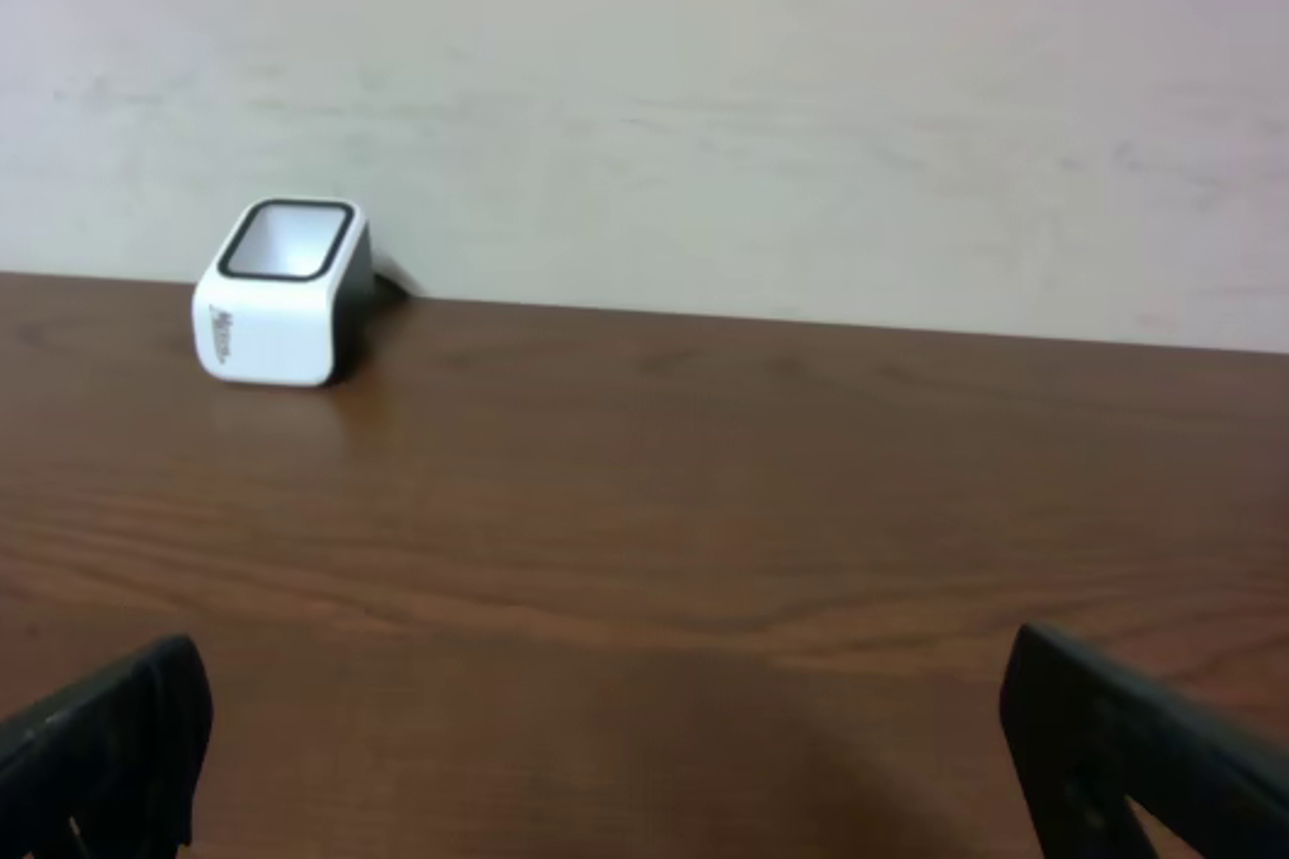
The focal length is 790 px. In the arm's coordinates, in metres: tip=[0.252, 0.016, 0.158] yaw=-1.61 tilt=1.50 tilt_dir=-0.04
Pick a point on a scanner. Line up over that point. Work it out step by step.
Scanner: at (283, 293)
Spot straight below the gripper: below the image
Gap right in the image ≈ -0.183 m
Gap up in the image ≈ 0.368 m
Image right, in the arm's axes = (cos(yaw), sin(yaw)) = (cos(-1.61), sin(-1.61)) = (-0.039, -0.999)
Image up, in the arm's axes = (-sin(yaw), cos(yaw)) = (0.999, -0.039)
Move = gap right · image right + gap up · image up = -0.183 · (-0.039, -0.999) + 0.368 · (0.999, -0.039) = (0.375, 0.168) m
New position = tip + move = (0.252, 0.016) + (0.375, 0.168) = (0.627, 0.184) m
Distance to move = √(0.375² + 0.168²) = 0.411 m
Lined up before the move (within 0.02 m)? 0.411 ≥ 0.02, so no
